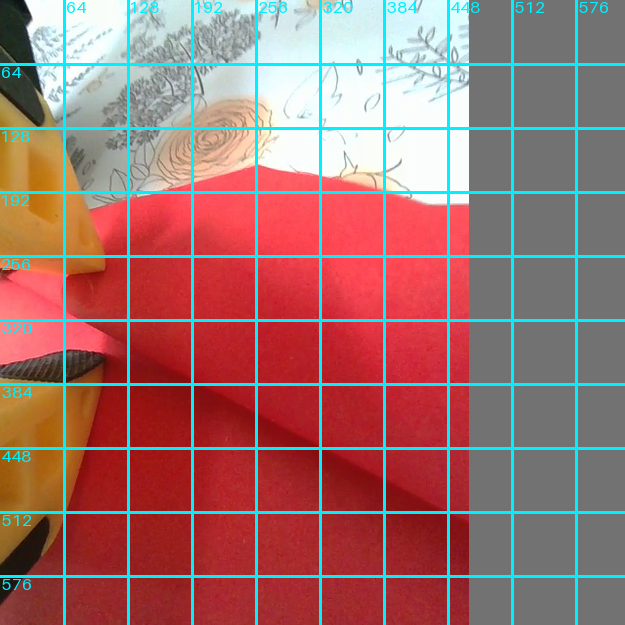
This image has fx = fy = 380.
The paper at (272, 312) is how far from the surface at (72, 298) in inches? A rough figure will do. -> The segment joining the surface at (72, 298) and the paper at (272, 312) has a length of 2 in.
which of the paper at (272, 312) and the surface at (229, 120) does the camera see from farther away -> Of the paper at (272, 312) and the surface at (229, 120), the one sitting further away is the surface at (229, 120).
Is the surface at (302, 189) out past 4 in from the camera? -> Nope.
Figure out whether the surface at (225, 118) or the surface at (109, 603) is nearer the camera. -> Comparing the surface at (109, 603) with the surface at (225, 118), the nearer to the camera is the surface at (109, 603).
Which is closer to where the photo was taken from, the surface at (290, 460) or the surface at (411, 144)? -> Measured from the camera, the closer of the surface at (290, 460) and the surface at (411, 144) is the surface at (290, 460).
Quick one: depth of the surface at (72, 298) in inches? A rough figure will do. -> In this image, the depth of the surface at (72, 298) is roughly 4 in.
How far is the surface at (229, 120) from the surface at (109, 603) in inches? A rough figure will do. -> The actual distance between the surface at (229, 120) and the surface at (109, 603) is close to 5 in.
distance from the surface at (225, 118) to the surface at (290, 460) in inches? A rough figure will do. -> Between the surface at (225, 118) and the surface at (290, 460), the distance is 4 in.
